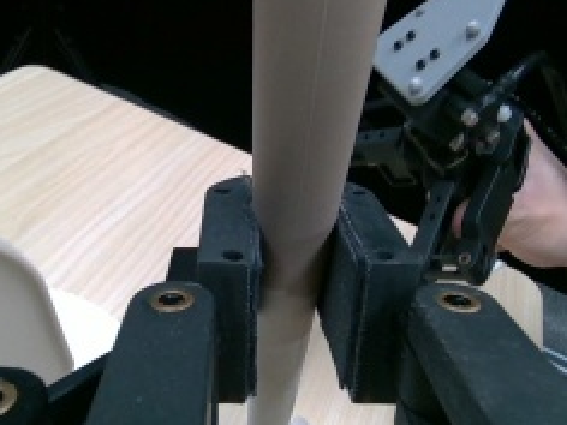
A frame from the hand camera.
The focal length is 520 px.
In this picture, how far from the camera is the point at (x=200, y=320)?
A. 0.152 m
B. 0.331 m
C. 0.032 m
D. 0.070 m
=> D. 0.070 m
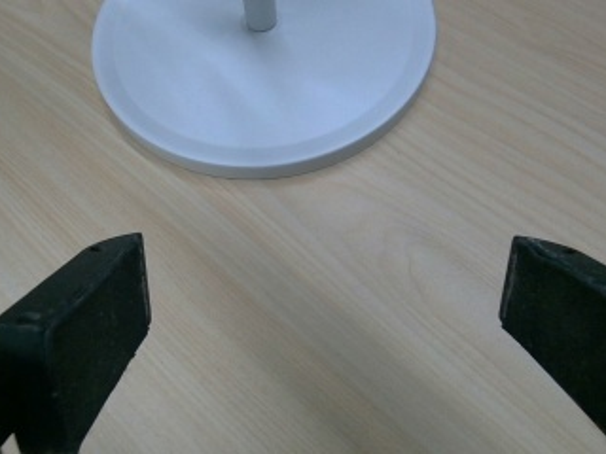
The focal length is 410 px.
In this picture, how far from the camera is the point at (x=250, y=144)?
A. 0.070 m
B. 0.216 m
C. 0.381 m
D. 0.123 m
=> B. 0.216 m
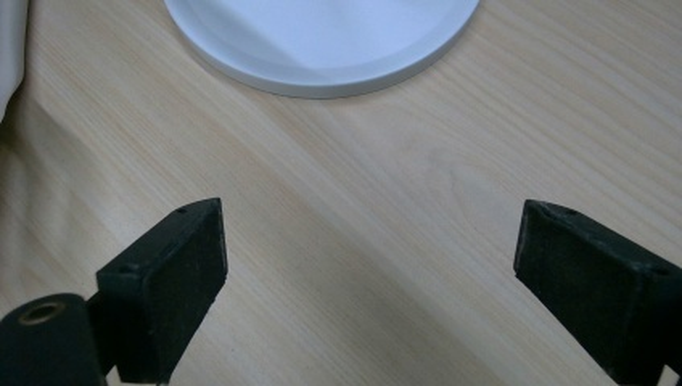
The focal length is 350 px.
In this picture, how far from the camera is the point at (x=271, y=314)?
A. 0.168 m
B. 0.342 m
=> A. 0.168 m
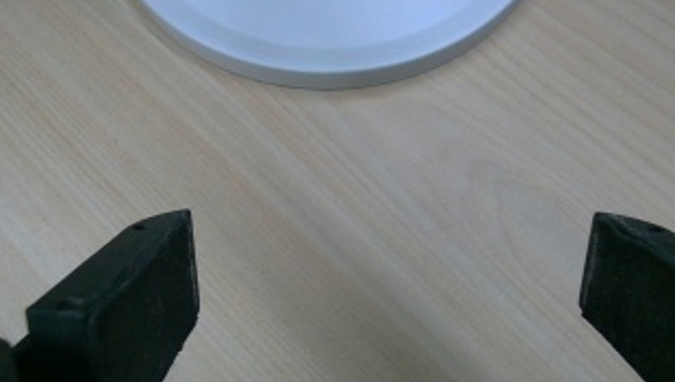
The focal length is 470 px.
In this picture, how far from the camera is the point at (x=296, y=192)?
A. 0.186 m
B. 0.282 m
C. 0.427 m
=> A. 0.186 m
